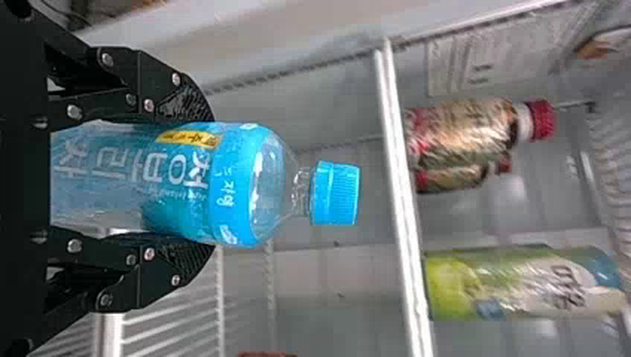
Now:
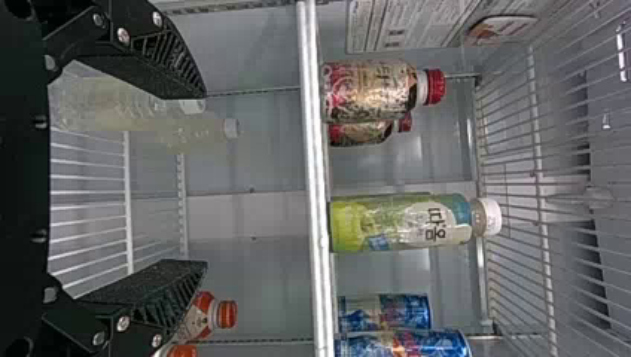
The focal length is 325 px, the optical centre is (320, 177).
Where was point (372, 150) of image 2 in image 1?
[466, 197]
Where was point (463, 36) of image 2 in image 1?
[565, 60]
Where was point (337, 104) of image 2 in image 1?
[423, 150]
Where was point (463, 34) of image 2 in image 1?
[565, 58]
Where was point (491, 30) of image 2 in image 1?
[605, 47]
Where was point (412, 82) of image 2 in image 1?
[512, 118]
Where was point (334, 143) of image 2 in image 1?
[421, 191]
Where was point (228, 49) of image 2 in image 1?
[308, 107]
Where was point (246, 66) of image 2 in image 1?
[326, 121]
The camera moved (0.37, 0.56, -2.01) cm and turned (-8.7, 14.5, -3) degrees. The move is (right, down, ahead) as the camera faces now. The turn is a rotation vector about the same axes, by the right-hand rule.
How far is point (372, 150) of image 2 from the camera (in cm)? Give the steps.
In image 1: (466, 197)
Lens distortion: small
Corrected for the turn = (466, 197) rotated by (8.7, -14.5, 3) degrees = (376, 153)
Shift in x = 376 − 372 = 4 px, too small to triangulate
Depth by eye ≈ 61.9 cm
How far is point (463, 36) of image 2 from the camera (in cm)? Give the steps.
In image 1: (565, 60)
Lens distortion: small
Corrected for the turn = (565, 60) rotated by (8.7, -14.5, 3) degrees = (471, 33)
Shift in x = 471 − 463 = 8 px, too small to triangulate
Depth by eye ≈ 41.8 cm
